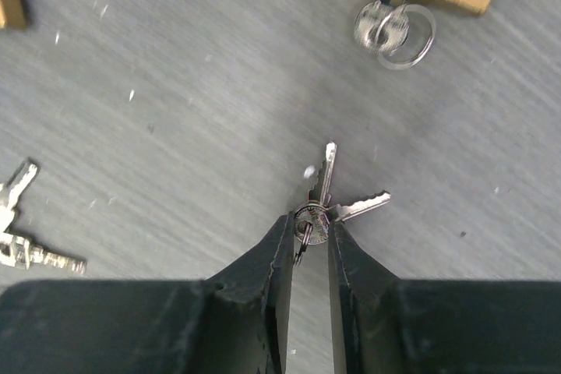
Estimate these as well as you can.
From the jaws, how far left or right is the key located at (x=19, y=253)? A rough figure will do.
14 centimeters to the left
